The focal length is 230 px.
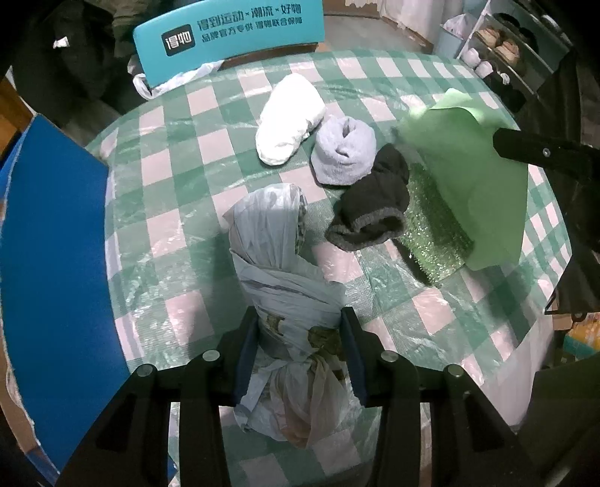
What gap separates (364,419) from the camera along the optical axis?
13.1cm

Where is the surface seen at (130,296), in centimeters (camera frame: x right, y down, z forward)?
(-13.1, 3.4, 14.2)

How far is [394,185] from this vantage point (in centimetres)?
14.7

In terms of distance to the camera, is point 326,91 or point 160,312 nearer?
point 160,312

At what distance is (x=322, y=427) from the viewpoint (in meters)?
0.09

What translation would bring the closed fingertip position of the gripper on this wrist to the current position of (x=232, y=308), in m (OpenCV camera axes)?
(-0.047, 0.005, 0.025)

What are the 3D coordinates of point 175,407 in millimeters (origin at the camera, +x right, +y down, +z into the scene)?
(-91, 114, 123)

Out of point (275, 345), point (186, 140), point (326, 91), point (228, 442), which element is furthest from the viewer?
point (326, 91)

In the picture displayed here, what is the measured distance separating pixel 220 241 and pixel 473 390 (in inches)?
6.88

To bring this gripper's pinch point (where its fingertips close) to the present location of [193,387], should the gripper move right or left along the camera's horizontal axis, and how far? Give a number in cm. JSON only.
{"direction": "left", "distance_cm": 3.3}

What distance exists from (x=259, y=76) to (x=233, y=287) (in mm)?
222

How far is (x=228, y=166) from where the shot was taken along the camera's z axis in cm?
18.2

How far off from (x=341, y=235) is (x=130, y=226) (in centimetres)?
17.3

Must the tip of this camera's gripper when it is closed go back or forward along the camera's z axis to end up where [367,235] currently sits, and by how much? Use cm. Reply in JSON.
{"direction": "forward", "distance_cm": 2.6}

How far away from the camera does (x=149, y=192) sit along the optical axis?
0.16 meters

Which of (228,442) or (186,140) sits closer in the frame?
(228,442)

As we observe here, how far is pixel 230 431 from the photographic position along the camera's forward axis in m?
0.13

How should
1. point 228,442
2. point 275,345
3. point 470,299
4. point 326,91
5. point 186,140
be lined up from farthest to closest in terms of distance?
point 326,91
point 186,140
point 470,299
point 228,442
point 275,345

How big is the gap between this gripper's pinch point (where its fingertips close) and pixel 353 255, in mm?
69

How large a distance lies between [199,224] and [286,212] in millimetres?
95

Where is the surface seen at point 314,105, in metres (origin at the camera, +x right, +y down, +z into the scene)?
(0.014, -0.124, 0.165)

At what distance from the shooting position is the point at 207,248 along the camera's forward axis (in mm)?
164

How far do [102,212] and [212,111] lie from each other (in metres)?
0.15

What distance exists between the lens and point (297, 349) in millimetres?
98

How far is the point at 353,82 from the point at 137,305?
0.31 metres

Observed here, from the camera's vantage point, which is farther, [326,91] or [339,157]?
[326,91]

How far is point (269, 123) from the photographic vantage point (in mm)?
159
